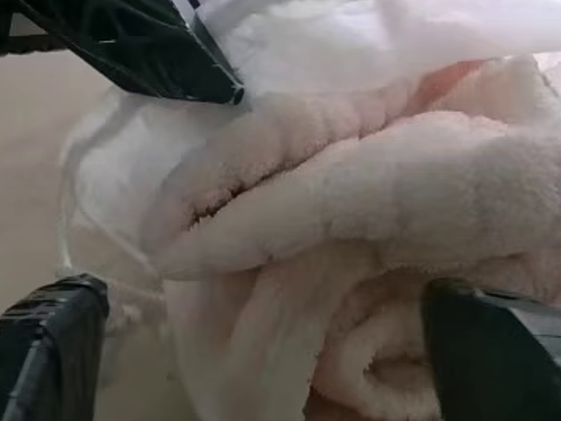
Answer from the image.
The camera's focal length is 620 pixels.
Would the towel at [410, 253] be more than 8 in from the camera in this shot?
nope
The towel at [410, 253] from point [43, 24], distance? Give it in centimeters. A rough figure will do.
11 cm
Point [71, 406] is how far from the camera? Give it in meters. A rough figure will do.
0.07 m
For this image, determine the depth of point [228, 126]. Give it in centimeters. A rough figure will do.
13 cm
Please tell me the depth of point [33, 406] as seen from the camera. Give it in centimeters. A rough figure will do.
6 cm
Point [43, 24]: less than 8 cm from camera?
nope
